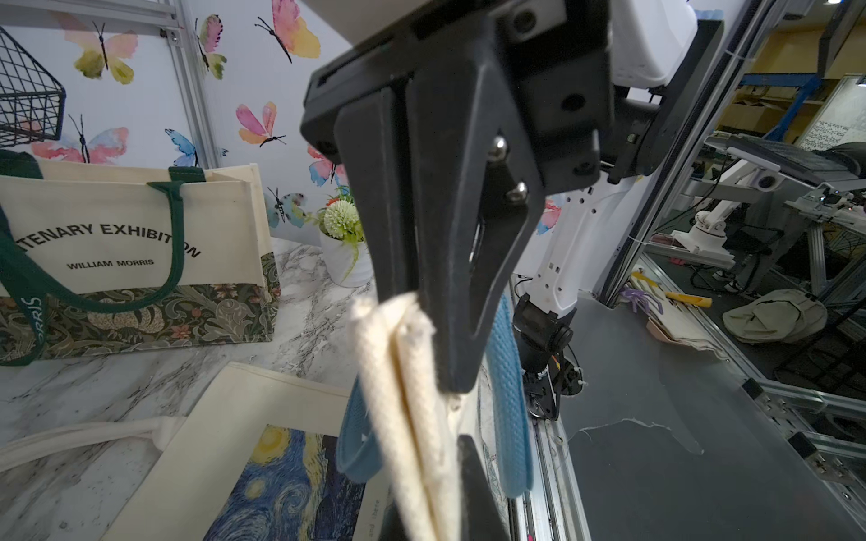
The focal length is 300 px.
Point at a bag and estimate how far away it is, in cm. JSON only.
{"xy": [160, 273], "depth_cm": 40.7}
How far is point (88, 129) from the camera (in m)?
0.497
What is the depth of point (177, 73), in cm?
61.9
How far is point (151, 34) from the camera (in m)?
0.563
